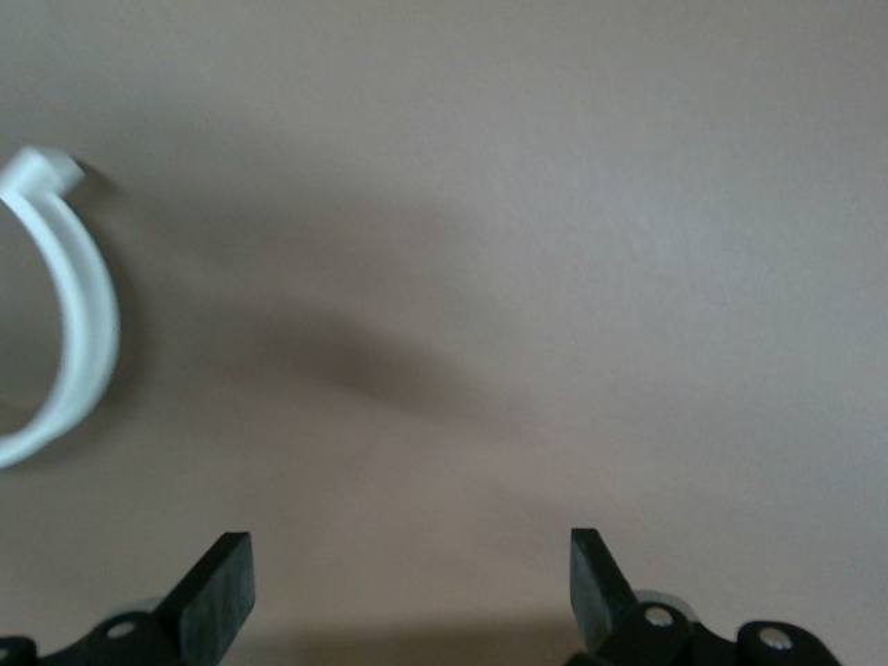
How much does the wrist need to advance for the fingertips to be even with the white curved strip at (38, 176)? [millimetres] Digits only.
=> 73
Does reaching the white curved strip at (38, 176) mean moving the hand left or right?
=> left
